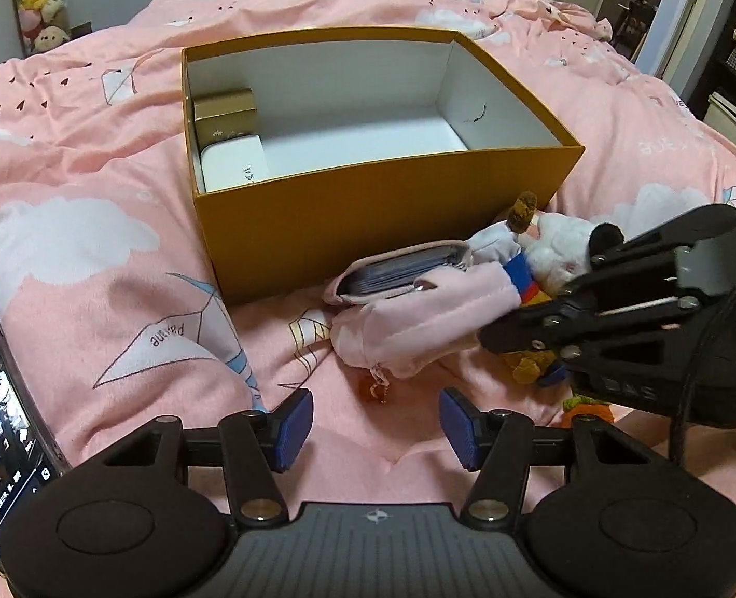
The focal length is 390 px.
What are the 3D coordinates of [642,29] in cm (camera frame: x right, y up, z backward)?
(301.1, 300.5, -264.7)

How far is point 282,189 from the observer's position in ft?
0.664

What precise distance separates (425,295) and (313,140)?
27.6 centimetres

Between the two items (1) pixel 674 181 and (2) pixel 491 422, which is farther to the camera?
(1) pixel 674 181

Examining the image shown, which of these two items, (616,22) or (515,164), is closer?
(515,164)

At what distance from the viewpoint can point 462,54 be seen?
364 mm

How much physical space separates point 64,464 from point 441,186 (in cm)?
26.3

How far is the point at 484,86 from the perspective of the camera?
0.356 m

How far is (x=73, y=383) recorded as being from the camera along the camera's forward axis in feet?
0.407

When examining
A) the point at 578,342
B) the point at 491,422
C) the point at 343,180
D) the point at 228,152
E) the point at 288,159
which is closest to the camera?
the point at 491,422

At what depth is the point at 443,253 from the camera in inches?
9.57

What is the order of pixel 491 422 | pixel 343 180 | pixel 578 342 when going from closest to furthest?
pixel 491 422 → pixel 578 342 → pixel 343 180

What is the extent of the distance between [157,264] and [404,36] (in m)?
0.340

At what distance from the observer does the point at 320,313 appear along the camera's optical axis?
26.5 cm

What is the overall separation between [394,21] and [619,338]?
0.702 metres

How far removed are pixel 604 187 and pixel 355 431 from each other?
292 millimetres

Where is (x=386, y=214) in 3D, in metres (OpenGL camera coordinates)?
(0.012, 0.057, -0.257)

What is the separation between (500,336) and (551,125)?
9.17 inches

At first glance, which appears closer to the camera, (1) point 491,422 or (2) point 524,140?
(1) point 491,422

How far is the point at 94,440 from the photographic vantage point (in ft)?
0.388

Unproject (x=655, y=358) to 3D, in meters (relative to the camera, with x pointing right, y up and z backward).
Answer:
(0.097, -0.020, -0.104)

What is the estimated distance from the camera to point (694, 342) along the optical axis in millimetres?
90

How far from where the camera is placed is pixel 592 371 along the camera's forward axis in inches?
4.71
